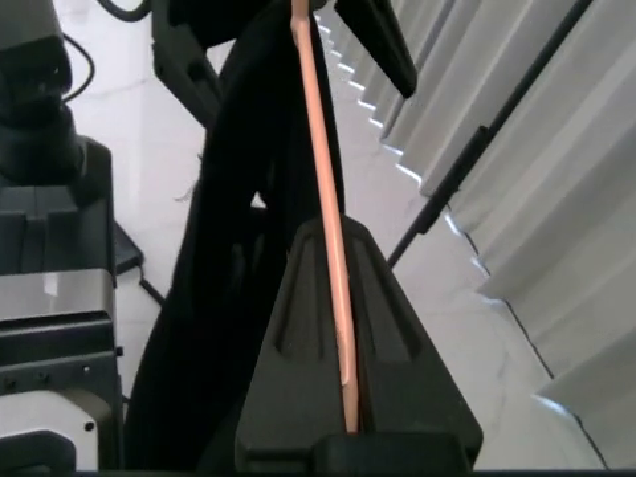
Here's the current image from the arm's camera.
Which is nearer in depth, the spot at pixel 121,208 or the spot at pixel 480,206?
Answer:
The spot at pixel 121,208.
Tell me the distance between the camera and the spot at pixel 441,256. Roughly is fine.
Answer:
Approximately 1.8m.
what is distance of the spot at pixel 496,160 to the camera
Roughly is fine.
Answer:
Approximately 1.8m.
